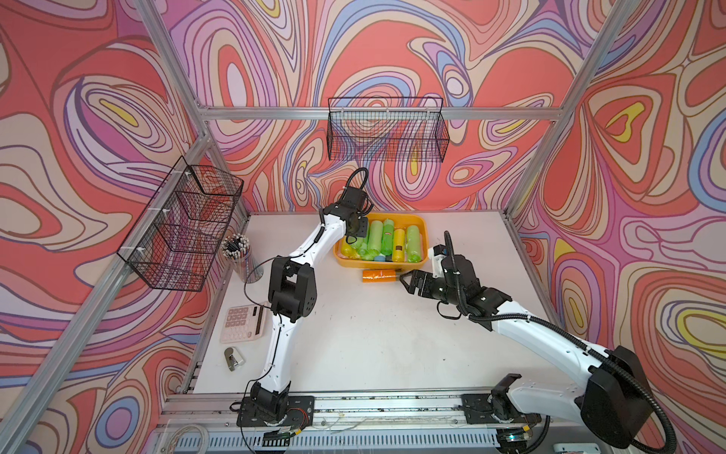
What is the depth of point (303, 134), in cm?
98.8
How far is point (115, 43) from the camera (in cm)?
61.8
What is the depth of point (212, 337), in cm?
87.8
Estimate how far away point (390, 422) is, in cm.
73.8
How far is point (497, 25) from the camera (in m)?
0.756
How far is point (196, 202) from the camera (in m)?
0.783
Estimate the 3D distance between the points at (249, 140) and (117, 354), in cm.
72.9
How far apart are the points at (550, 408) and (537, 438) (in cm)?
25.1
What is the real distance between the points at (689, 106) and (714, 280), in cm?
35.3
